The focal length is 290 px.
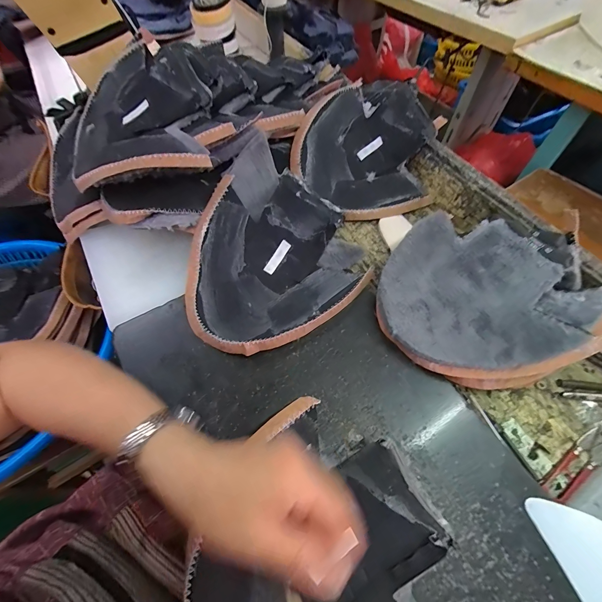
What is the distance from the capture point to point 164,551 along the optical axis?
1.005ft

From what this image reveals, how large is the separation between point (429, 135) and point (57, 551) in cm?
70.3

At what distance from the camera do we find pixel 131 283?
401mm

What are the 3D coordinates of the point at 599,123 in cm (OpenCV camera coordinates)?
(104.5, -62.2, 102.2)

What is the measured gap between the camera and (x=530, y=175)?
2.878 feet

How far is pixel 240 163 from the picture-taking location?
401mm

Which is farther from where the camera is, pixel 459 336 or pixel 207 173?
pixel 207 173

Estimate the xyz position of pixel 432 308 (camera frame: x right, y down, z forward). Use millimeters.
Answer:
(156, 9, 346)

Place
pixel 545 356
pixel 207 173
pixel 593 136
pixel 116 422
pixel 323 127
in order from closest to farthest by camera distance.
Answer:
pixel 116 422, pixel 545 356, pixel 207 173, pixel 323 127, pixel 593 136

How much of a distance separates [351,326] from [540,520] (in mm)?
246

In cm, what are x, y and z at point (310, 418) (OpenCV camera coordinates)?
(1.0, 11.5, 28.6)

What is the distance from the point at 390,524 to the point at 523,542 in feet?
0.41

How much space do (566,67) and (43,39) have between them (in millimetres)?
1577

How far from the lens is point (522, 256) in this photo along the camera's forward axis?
0.34 meters

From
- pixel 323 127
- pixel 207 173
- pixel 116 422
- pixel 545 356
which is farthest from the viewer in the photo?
pixel 323 127

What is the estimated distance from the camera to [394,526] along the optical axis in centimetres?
24.4

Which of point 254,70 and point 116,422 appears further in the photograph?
point 254,70

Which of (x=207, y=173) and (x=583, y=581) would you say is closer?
(x=583, y=581)

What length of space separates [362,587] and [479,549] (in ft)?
0.36

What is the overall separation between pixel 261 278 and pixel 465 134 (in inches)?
52.96

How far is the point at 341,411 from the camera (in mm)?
312

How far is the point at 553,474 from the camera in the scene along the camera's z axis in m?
0.30

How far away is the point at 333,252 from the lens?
409mm
